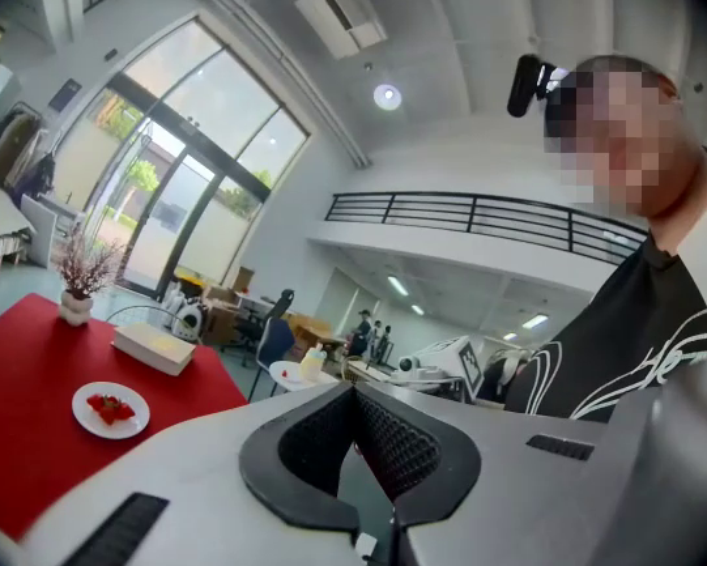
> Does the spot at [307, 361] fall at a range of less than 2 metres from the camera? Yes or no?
yes
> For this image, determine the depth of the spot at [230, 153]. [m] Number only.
2.8
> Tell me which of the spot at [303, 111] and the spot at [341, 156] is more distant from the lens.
spot at [341, 156]
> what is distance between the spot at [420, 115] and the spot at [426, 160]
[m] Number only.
1.2
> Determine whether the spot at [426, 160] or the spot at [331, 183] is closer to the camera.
spot at [426, 160]
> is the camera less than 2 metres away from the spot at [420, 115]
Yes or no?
no
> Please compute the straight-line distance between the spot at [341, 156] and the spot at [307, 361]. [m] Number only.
5.0
